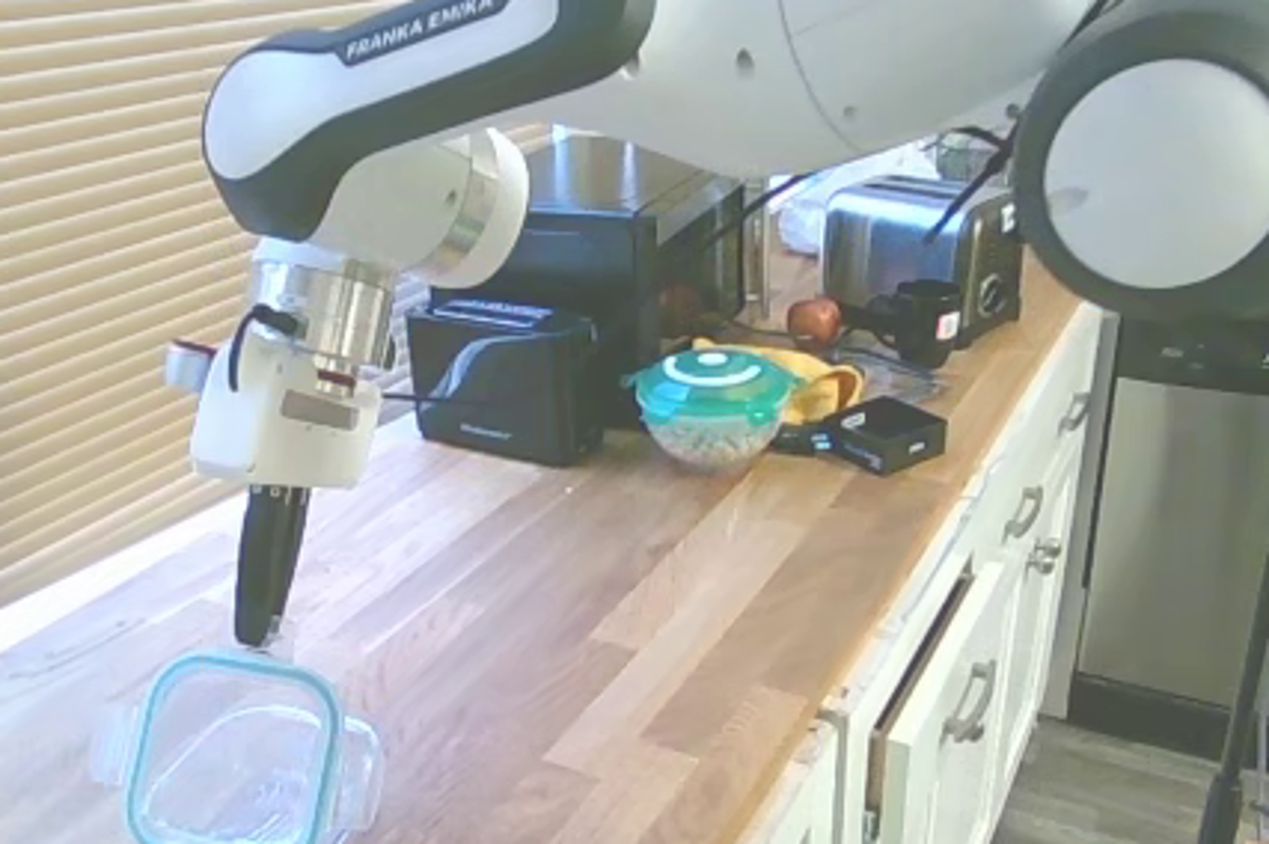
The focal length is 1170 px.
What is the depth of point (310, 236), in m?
0.582
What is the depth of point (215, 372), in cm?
62.0
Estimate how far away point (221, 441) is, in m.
0.615
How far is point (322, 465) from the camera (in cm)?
72.5
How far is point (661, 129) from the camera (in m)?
0.494
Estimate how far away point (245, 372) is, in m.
0.618
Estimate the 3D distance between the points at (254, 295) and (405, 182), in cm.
14.6
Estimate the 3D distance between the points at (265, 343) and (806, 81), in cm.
32.0
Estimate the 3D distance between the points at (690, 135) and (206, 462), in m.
0.305
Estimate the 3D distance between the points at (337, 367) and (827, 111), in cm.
34.2
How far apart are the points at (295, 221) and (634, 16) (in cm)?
19.6
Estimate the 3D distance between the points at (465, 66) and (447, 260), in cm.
14.8
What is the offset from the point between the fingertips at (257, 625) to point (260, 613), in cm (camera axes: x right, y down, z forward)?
0.5, -0.8, -1.0
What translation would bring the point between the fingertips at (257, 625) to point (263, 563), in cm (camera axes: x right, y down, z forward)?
0.8, -3.9, -1.7
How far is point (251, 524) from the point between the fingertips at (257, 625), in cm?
6.6
